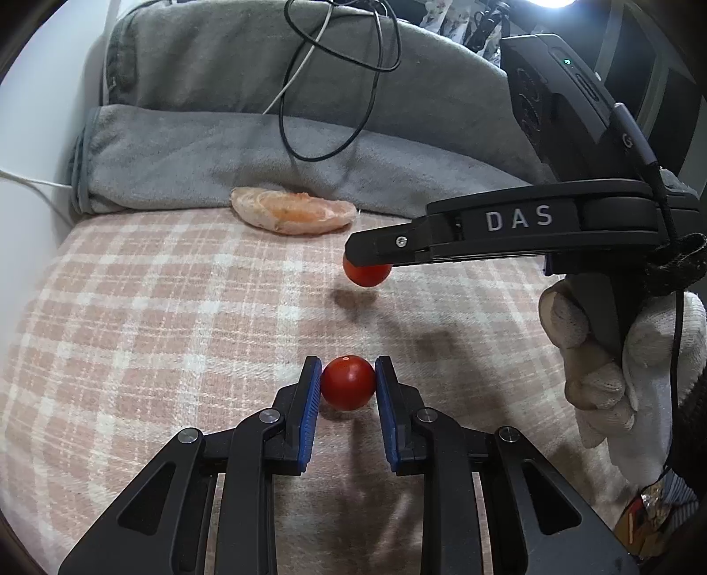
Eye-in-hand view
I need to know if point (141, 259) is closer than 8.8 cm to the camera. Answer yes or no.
no
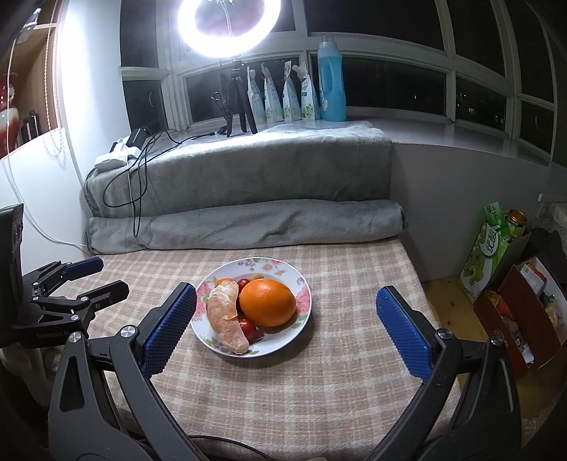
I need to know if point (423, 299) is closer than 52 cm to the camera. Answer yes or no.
yes
